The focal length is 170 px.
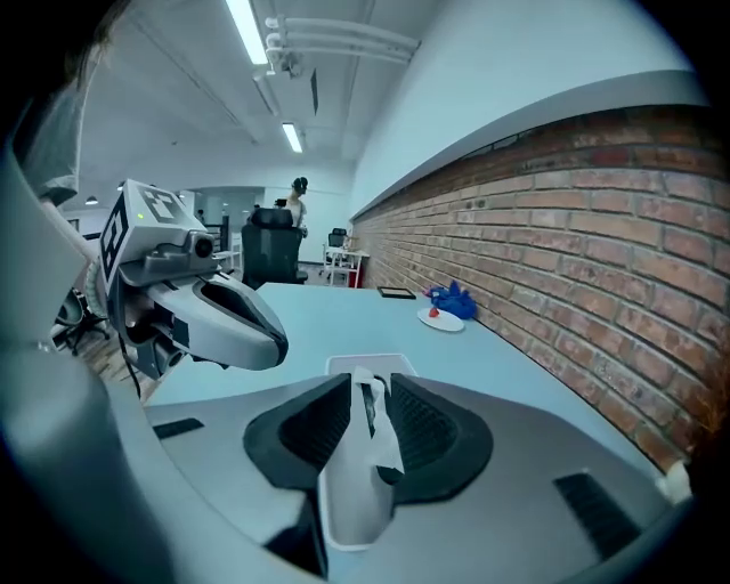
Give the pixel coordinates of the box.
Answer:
(349, 514)

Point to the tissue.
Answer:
(373, 416)

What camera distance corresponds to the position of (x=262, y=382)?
0.227 metres

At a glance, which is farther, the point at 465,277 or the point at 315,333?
the point at 465,277

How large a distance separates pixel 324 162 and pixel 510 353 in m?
5.292

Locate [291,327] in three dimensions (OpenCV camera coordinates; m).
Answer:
(-0.183, 0.089, 0.390)

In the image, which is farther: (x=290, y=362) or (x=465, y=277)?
(x=465, y=277)

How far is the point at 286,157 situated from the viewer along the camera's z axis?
12.177 ft

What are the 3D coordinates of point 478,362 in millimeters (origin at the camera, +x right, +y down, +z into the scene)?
(257, 166, 345)

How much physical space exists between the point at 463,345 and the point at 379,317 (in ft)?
0.820

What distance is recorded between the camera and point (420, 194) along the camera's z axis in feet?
3.474

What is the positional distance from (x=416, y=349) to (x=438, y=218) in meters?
0.765

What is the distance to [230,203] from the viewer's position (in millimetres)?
4180

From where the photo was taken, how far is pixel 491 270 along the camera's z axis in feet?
1.753

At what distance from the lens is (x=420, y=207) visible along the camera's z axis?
1063mm

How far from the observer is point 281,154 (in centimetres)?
363.9

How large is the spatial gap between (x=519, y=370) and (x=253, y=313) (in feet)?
1.723

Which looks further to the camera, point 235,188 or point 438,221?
point 235,188

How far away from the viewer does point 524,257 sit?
0.409 metres
